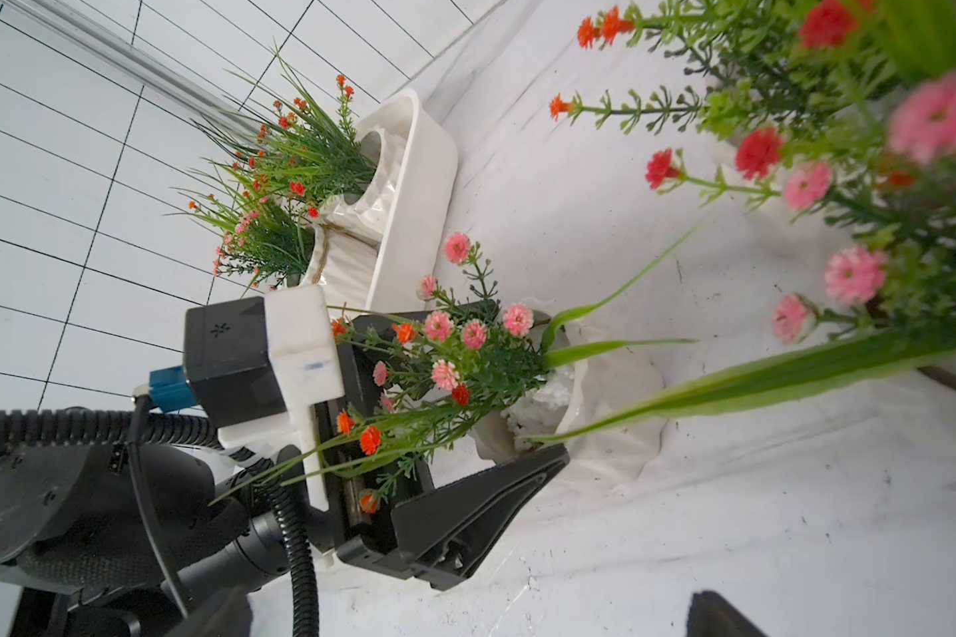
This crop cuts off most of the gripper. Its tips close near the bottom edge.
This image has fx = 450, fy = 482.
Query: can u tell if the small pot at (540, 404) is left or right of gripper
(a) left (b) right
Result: b
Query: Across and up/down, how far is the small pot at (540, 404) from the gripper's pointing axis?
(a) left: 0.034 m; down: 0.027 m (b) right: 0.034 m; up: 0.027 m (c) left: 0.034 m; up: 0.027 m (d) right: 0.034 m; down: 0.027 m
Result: d
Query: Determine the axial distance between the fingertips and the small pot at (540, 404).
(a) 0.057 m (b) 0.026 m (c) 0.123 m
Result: c
